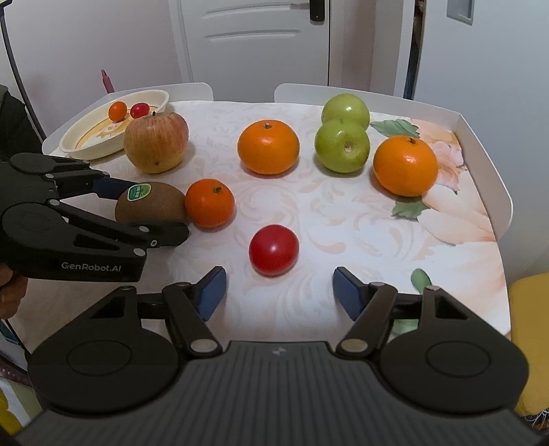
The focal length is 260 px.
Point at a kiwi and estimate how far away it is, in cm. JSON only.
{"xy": [151, 206], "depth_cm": 17.5}
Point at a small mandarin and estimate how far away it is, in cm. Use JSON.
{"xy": [210, 203], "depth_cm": 18.2}
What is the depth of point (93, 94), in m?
0.750
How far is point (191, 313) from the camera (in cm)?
7.2
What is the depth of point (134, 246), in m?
0.125
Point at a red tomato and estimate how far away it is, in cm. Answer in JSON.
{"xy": [273, 249], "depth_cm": 15.6}
